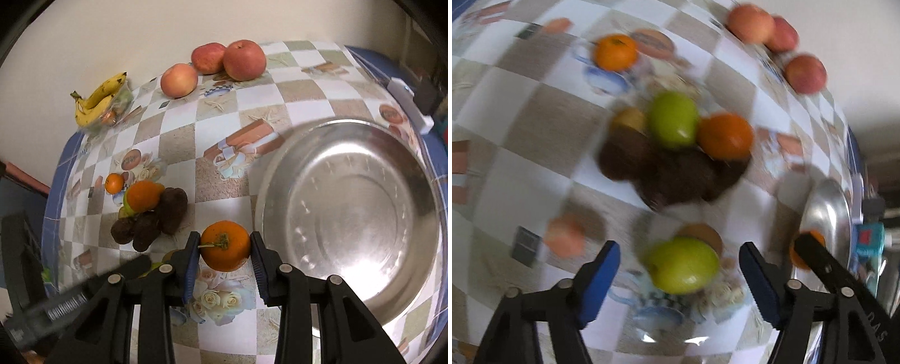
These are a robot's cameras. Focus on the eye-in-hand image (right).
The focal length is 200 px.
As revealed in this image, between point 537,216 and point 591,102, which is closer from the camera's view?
point 537,216

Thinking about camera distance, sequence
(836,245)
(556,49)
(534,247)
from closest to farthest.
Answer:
(534,247)
(556,49)
(836,245)

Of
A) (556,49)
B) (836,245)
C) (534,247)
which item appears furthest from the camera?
(836,245)

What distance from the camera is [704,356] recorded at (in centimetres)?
14.5

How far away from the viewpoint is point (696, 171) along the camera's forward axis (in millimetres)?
137

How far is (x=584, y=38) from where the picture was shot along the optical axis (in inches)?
5.66

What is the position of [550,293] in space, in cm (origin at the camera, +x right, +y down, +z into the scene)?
(-5.1, 4.5, 6.0)

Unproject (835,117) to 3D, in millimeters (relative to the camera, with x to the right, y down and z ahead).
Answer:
(393, -164, 361)

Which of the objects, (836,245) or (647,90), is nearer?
(647,90)

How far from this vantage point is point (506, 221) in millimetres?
102

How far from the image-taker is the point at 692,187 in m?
0.137

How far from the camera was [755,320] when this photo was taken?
0.586 ft

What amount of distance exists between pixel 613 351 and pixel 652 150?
0.164 metres

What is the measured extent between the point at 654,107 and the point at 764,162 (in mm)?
141

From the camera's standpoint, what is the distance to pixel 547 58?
0.128m

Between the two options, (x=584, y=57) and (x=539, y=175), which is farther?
(x=584, y=57)

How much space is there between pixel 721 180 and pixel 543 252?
0.145 m

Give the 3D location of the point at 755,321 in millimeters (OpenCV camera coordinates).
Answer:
(94, 163, 179)

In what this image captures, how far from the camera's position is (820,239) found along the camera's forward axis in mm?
128

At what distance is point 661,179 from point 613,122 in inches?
2.14

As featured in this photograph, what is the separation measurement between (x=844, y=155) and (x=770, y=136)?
339mm

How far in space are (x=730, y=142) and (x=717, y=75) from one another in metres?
0.120

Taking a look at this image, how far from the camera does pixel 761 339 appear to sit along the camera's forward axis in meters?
0.180
